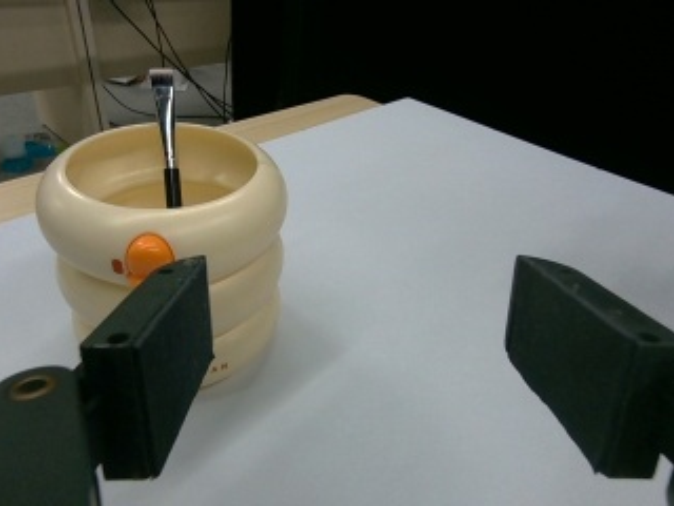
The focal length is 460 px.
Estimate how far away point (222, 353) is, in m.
0.207
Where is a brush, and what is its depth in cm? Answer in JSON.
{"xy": [161, 74], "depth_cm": 21.9}
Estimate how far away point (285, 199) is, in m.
0.202
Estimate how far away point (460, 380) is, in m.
0.244
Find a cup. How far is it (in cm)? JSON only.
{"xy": [114, 235], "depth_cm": 16.1}
